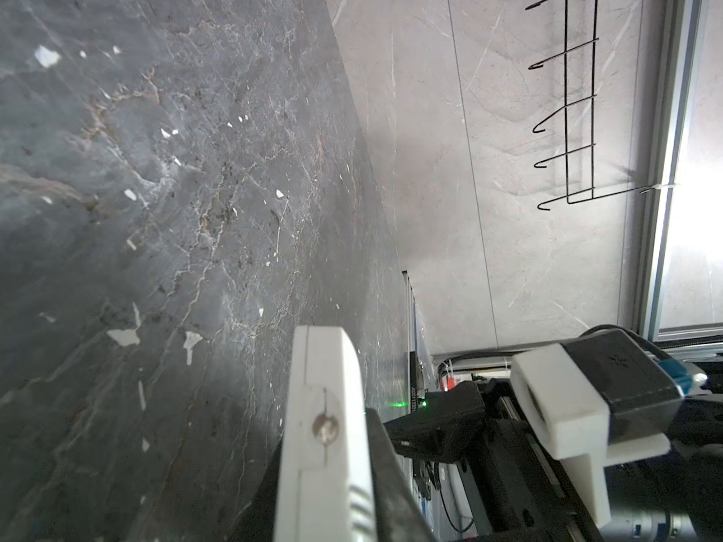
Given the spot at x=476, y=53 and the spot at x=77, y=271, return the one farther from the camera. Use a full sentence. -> Checking the spot at x=476, y=53 against the spot at x=77, y=271, the farther from the camera turns out to be the spot at x=476, y=53.
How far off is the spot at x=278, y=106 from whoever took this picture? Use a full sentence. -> The spot at x=278, y=106 has a depth from the camera of 8.5 inches.
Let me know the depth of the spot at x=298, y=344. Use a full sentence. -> The camera sees the spot at x=298, y=344 at a depth of 2.9 inches.
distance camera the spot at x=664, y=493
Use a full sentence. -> The image puts the spot at x=664, y=493 at a depth of 7.3 inches.
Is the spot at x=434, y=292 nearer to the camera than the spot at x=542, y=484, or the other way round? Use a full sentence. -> Looking at the spot at x=542, y=484 and the spot at x=434, y=292, the camera sits closer to the spot at x=542, y=484.
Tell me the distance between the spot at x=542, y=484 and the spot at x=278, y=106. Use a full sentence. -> In the real scene, the spot at x=542, y=484 and the spot at x=278, y=106 are separated by 10.5 inches, point to point.
